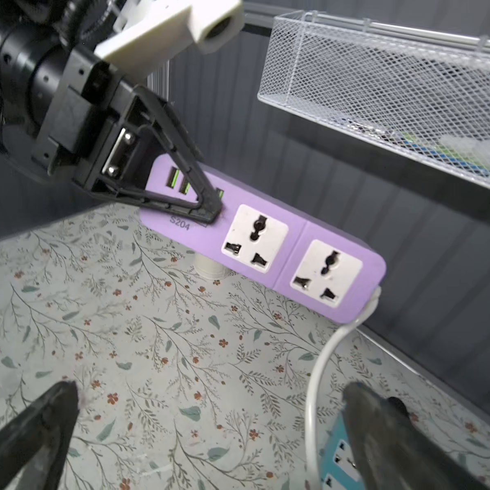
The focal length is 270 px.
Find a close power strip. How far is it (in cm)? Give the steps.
Pixel: (287, 250)
Opposite edges: (245, 275), (282, 202)
Apparent size = sqrt((282 - 245)^2 + (275 - 202)^2) = 82 px
Real size ≈ 5.0 cm
Distance = focal length * real size / apparent size = 270 * 5.0 / 82 = 16.5 cm
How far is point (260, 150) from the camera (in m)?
0.642
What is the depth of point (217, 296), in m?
0.587
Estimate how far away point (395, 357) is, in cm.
52.7
